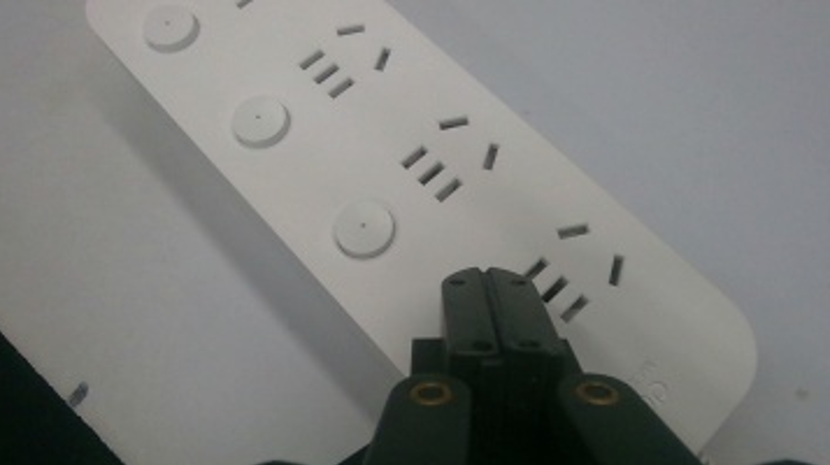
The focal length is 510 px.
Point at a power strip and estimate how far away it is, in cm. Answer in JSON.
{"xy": [403, 149], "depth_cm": 13.0}
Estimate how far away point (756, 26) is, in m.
0.177
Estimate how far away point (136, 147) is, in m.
0.165
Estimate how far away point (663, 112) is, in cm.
16.9
